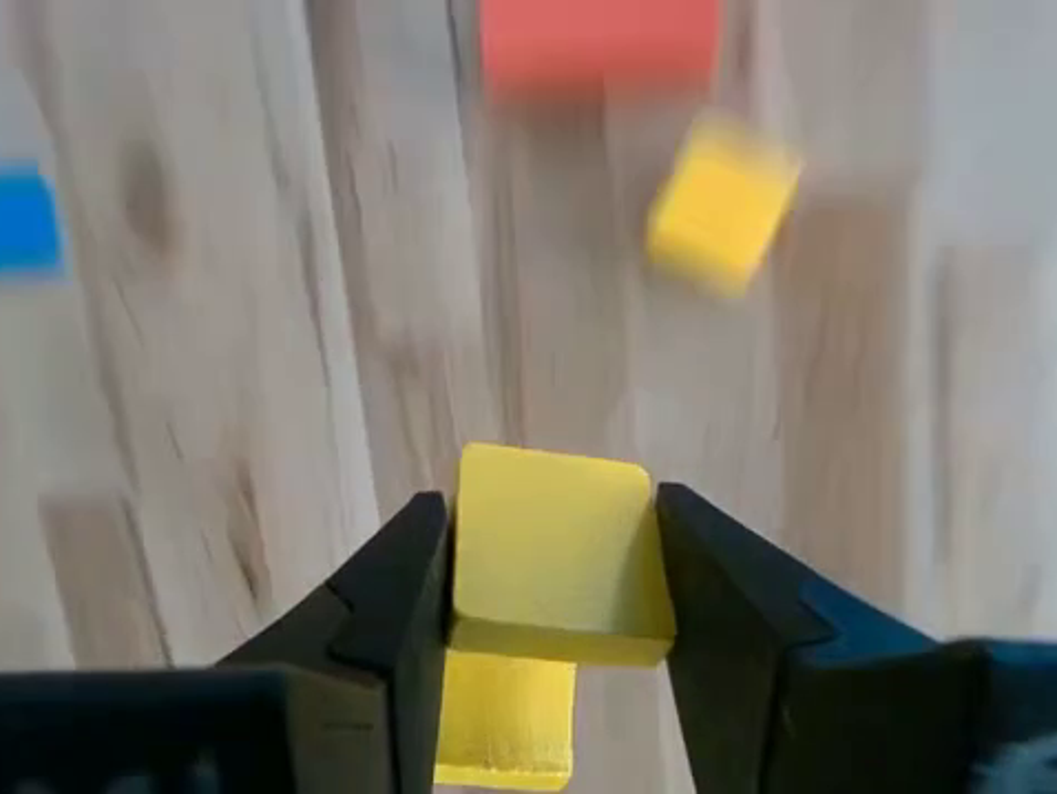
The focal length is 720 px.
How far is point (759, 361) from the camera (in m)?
0.218
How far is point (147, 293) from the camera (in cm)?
24.7
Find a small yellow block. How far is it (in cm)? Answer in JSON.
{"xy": [558, 565], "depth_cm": 9.4}
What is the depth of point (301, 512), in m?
0.252
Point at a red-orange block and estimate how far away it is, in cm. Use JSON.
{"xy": [562, 43], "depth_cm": 18.3}
